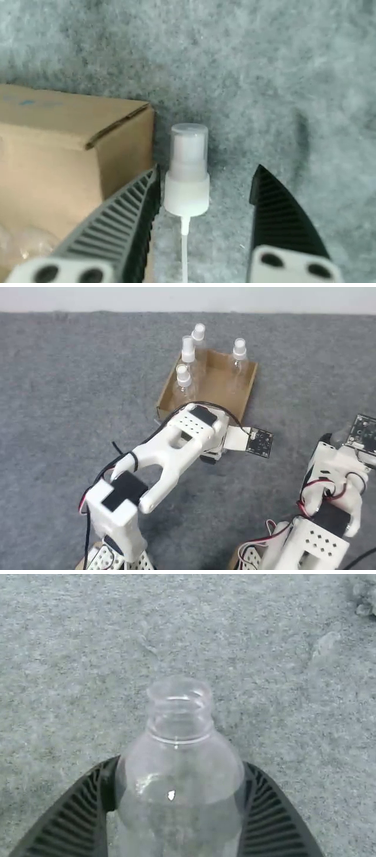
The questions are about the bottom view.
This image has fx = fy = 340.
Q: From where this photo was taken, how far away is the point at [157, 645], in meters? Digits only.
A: 0.292
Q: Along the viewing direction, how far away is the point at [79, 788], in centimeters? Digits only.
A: 11.1
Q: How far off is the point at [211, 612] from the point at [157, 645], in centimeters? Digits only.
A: 6.4
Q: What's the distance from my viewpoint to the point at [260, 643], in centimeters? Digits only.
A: 30.2
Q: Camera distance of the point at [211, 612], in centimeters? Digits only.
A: 31.6
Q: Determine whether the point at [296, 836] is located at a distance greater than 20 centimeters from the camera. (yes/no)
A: no
